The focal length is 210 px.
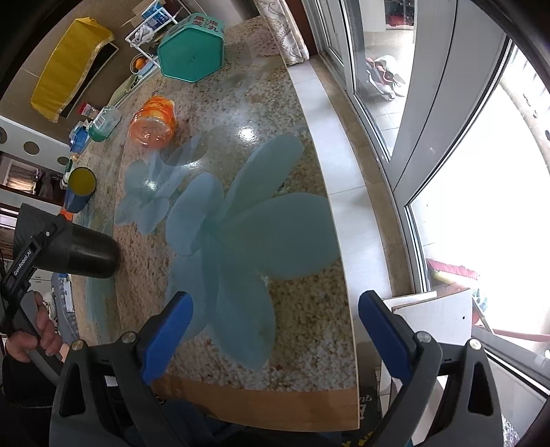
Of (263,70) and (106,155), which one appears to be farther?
(106,155)

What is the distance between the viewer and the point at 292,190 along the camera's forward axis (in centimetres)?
18.4

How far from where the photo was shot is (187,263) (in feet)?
0.692

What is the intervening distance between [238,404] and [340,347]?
12.7 cm

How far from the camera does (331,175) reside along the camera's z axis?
3.109 ft

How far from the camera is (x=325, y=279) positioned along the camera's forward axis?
16.3cm

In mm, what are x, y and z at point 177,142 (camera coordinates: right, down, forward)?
(-135, -127, 250)

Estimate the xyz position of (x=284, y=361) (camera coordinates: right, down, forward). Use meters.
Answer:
(0.008, 0.112, 0.162)

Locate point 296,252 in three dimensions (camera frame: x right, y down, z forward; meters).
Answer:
(0.017, 0.015, 0.174)

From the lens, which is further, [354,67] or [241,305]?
[354,67]

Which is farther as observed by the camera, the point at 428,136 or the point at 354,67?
the point at 354,67

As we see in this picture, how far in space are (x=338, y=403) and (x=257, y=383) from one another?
0.079m

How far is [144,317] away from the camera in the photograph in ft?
0.745

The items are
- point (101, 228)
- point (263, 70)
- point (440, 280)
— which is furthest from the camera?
point (440, 280)

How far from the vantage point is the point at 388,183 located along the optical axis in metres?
0.811

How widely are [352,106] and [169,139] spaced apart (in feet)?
3.423

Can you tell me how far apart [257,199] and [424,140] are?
479mm

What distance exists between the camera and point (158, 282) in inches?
8.80

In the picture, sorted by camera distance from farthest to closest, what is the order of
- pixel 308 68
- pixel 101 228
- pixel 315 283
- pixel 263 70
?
pixel 308 68, pixel 101 228, pixel 263 70, pixel 315 283

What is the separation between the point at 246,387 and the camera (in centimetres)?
16.8

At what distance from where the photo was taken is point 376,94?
83.3 cm

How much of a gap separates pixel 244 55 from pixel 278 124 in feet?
0.593

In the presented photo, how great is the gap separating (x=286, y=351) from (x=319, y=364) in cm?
3.1
